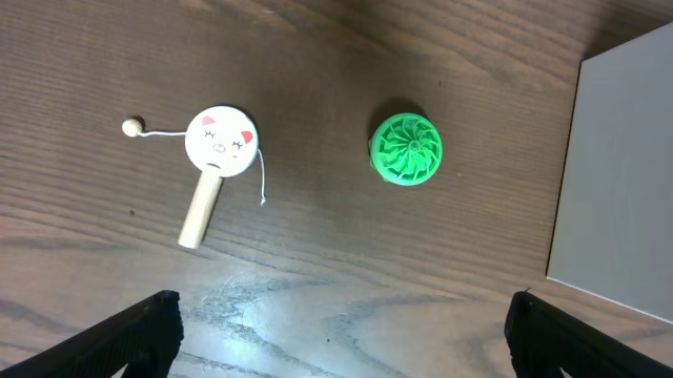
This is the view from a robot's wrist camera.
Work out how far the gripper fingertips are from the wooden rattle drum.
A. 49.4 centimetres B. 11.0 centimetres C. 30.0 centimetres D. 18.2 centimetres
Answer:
D.
